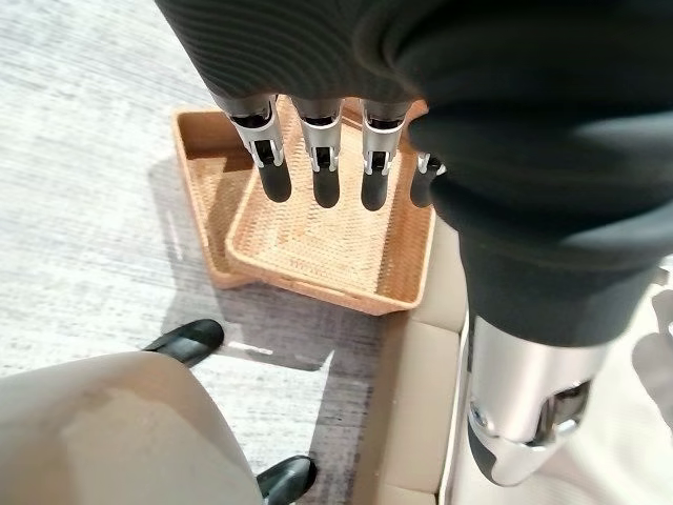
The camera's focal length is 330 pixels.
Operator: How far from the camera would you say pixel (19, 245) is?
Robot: 0.504m
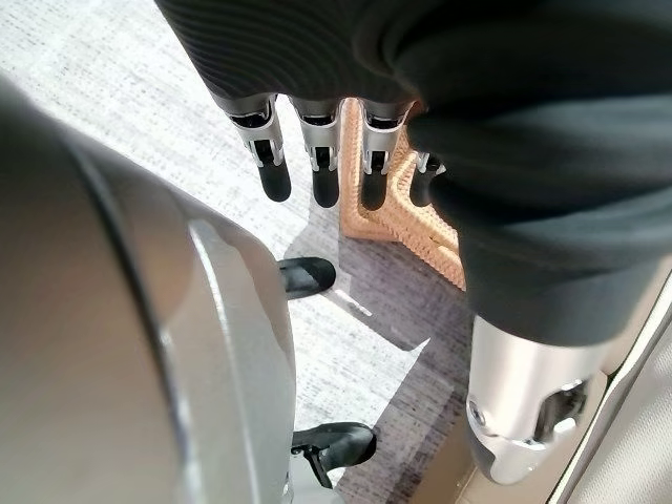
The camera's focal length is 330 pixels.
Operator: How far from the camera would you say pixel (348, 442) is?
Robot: 0.532m
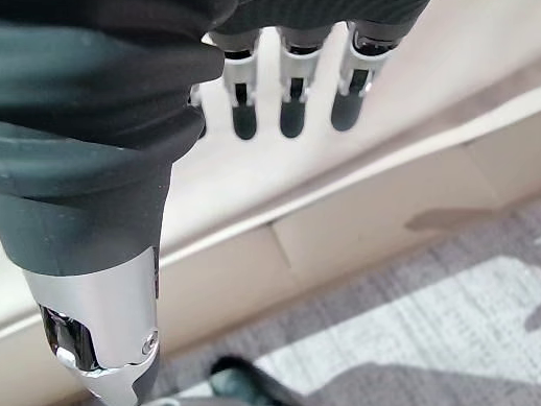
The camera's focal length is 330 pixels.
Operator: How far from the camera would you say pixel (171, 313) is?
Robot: 0.319m
